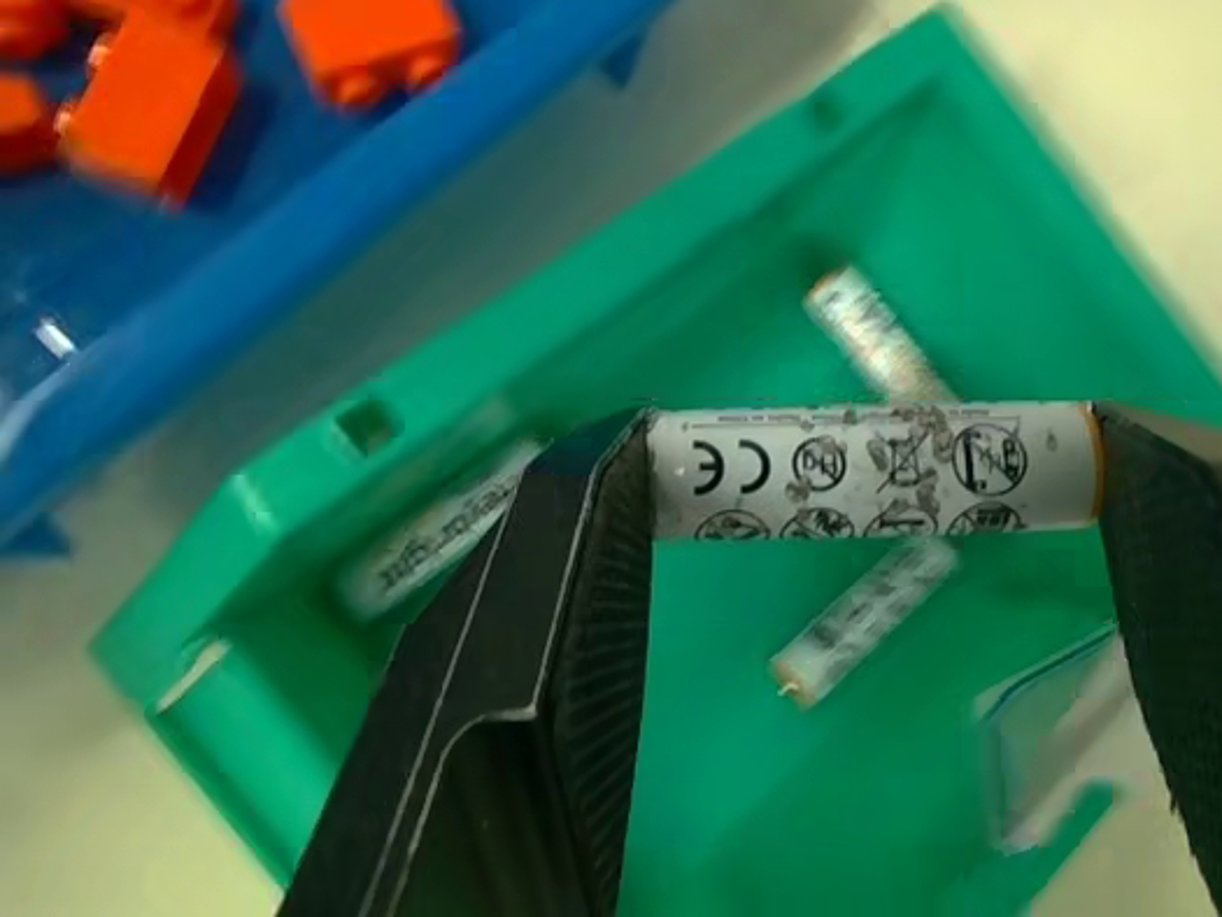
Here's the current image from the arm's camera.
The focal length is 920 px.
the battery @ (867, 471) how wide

That'd be about 0.5 in.

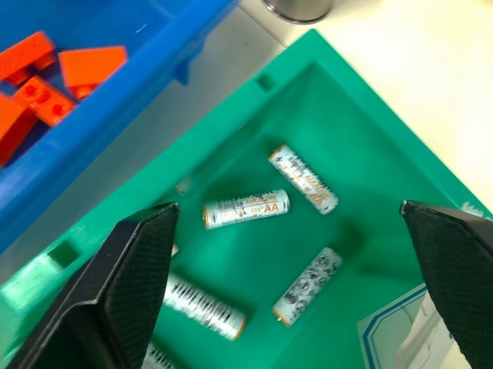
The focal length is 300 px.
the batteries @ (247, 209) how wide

That'd be about 0.6 in.

